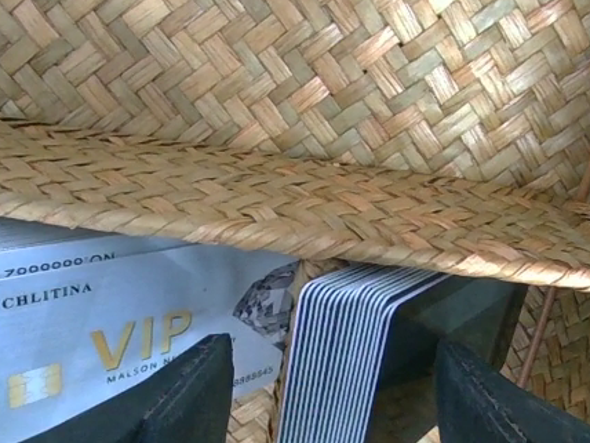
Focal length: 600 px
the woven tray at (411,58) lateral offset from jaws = 23 millimetres right
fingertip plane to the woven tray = 66 millimetres
